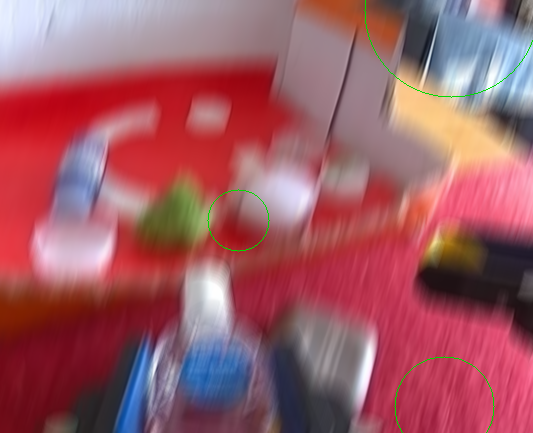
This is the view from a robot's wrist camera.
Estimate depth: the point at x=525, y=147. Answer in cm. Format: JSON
{"value_cm": 171.7}
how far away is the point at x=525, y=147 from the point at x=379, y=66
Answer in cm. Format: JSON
{"value_cm": 176.6}
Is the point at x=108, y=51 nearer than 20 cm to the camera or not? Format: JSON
{"value": false}
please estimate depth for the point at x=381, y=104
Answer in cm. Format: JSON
{"value_cm": 31.4}
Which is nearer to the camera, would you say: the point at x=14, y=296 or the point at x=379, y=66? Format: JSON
{"value": "point at x=14, y=296"}
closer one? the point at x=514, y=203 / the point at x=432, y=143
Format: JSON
{"value": "point at x=432, y=143"}
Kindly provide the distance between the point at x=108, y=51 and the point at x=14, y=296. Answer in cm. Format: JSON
{"value_cm": 23.3}
